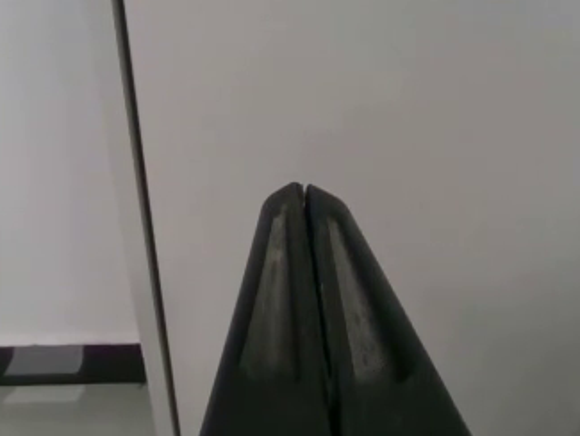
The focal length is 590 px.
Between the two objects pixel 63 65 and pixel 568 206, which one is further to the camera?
pixel 63 65

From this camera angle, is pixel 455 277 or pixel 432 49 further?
pixel 455 277

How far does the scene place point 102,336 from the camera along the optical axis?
65.3cm

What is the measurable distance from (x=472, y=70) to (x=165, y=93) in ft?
0.323

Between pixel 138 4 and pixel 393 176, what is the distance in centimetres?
10.4

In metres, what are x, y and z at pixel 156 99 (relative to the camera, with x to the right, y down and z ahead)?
(-0.042, -0.037, 0.178)

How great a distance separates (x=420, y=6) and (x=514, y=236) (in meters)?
0.109

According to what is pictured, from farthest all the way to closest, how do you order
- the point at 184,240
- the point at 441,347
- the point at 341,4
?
the point at 441,347 → the point at 184,240 → the point at 341,4

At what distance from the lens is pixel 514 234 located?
237 millimetres

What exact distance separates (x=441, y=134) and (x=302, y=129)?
4.9 cm

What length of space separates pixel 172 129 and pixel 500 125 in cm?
11.2

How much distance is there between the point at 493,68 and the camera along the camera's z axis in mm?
190

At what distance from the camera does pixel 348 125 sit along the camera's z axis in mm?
195

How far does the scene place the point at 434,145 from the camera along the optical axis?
0.673 feet

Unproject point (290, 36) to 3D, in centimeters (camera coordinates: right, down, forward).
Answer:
(0.0, -5.4, 17.3)

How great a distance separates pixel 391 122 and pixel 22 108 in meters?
0.392

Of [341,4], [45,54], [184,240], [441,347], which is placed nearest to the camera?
[341,4]

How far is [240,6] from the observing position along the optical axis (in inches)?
6.51

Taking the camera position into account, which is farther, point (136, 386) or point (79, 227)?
point (136, 386)

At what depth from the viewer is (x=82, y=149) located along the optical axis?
51.0cm

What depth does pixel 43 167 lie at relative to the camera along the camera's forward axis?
516 millimetres

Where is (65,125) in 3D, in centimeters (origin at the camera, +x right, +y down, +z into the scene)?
(-19.7, -8.0, 49.4)

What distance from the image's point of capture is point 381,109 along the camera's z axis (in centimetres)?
19.3
